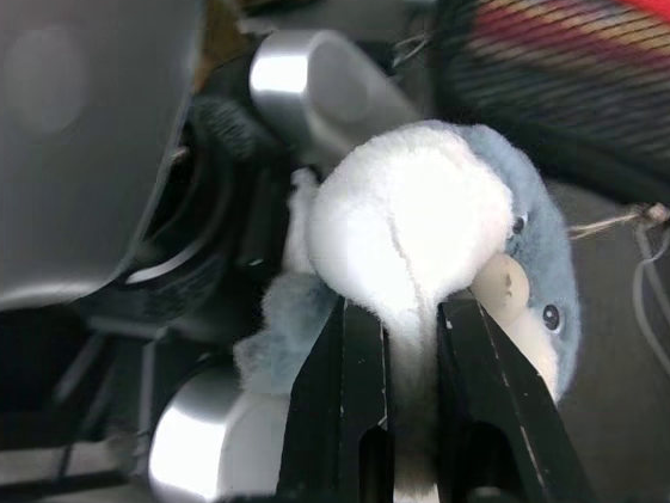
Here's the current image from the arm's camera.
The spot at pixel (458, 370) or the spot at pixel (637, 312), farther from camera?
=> the spot at pixel (637, 312)
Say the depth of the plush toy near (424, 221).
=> 8.1cm
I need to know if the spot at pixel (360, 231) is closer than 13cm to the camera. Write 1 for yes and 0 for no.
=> 1
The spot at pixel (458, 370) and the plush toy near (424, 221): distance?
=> 2.6cm
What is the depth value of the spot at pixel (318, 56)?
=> 32.8cm
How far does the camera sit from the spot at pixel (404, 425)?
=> 7.6cm
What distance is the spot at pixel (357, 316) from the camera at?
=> 7.8cm
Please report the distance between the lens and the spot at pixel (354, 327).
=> 7.5cm
